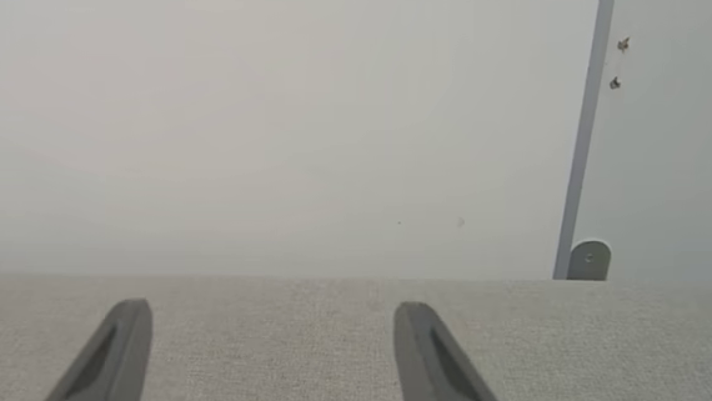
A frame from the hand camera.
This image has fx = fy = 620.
For the spot at 140,25 and the spot at 711,349, which is farther from the camera?
spot at 140,25
What's the depth to the spot at 39,237? [inches] Digits only.
26.6
Compute the norm of the vector from the spot at 140,25 to the spot at 151,70. [inches] Digits only.
1.7
Where along the depth axis is the spot at 703,71, counting from the camera? [inches] Digits only.
25.9
Estimate how far the spot at 39,237 lies from the spot at 445,109 in the physical scene. [inches] Digits only.
18.5
How far away from the viewer does the spot at 151,70 sit? [inches] Digits only.
23.6
